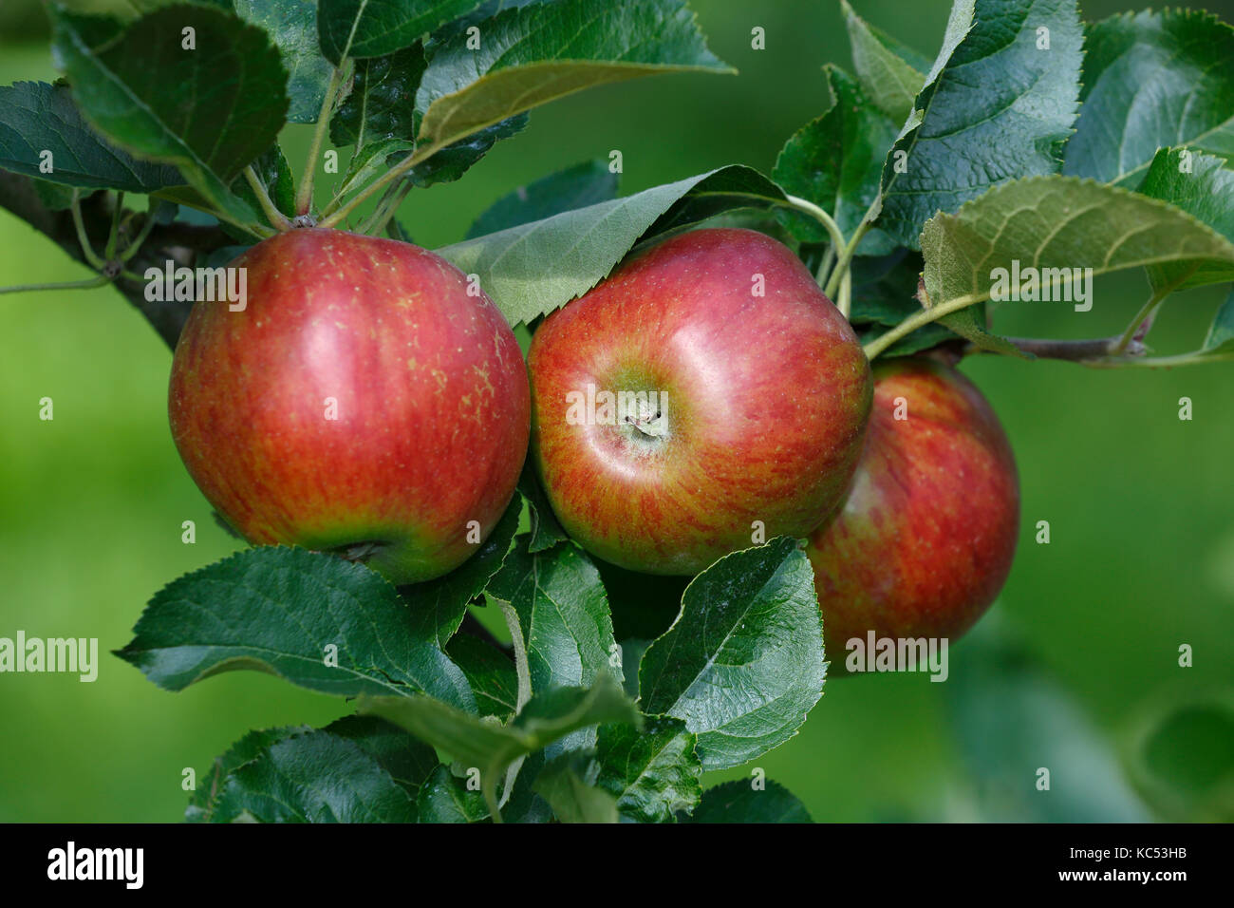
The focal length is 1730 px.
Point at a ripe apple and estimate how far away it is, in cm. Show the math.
Position in the image: (353, 404)
Opposite edges: (190, 315), (514, 491)
Span in the image = √((514 − 190)² + (491 − 315)²) = 369 px
Physical span ≈ 7.4 cm
Distance from the camera = focal length × physical span / span in the image = 1730 × 7.4 / 369 = 34.7 cm
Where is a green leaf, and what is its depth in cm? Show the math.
Position in the image: (291, 628)
Opposite edges: (143, 613), (461, 672)
Span in the image = √((461 − 143)² + (672 − 613)²) = 323 px
Physical span ≈ 6.5 cm
Distance from the camera = focal length × physical span / span in the image = 1730 × 6.5 / 323 = 34.8 cm
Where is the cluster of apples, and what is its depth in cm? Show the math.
Position in the image: (638, 476)
Opposite edges: (176, 365), (1015, 482)
Span in the image = √((1015 − 176)² + (482 − 365)²) = 847 px
Physical span ≈ 18.2 cm
Distance from the camera = focal length × physical span / span in the image = 1730 × 18.2 / 847 = 37.2 cm
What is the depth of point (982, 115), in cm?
40.7
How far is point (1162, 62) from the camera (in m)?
0.44
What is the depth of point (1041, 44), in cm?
40.8
